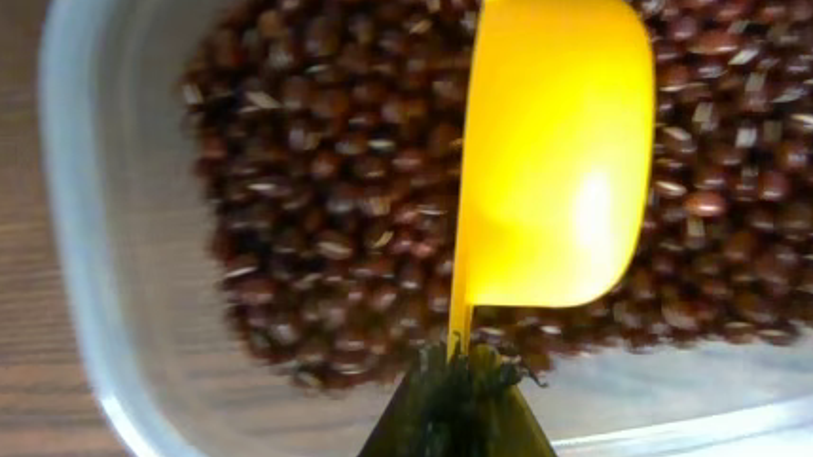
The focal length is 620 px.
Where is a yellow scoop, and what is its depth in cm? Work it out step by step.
Location: (560, 112)
Endpoints: (462, 161), (647, 177)
Apparent span = sqrt((647 - 462)^2 + (177 - 161)^2) = 186 px
True span: about 3.0 cm
Distance = focal length * true span / apparent span = 620 * 3.0 / 186 = 10.0 cm
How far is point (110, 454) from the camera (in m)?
0.17
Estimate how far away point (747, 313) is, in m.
0.13
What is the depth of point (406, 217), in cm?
12.5
